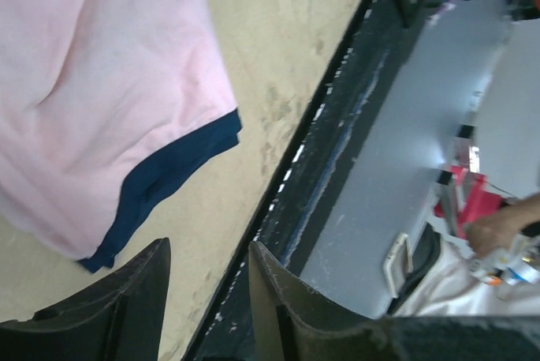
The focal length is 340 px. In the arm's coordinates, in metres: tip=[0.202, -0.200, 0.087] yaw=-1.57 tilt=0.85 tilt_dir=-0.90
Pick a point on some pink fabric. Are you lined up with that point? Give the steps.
Pink fabric: pixel (87, 78)
Going straight down, the gripper lands at: (128, 199)
Offset right in the picture ≈ -0.015 m
Offset up in the picture ≈ 0.068 m
Picture right, in the arm's axes = (cos(yaw), sin(yaw)) = (cos(-1.57), sin(-1.57)) = (0.001, -1.000)
Picture up, in the arm's axes = (-sin(yaw), cos(yaw)) = (1.000, 0.001)
Move = offset right * picture right + offset up * picture up = -0.015 * (0.001, -1.000) + 0.068 * (1.000, 0.001) = (0.068, 0.015) m
New position = tip + move = (0.202, -0.200) + (0.068, 0.015) = (0.270, -0.185) m
Distance to move = sqrt(0.068^2 + 0.015^2) = 0.070 m
Lined up (within 0.02 m)? 0.070 >= 0.02, so no
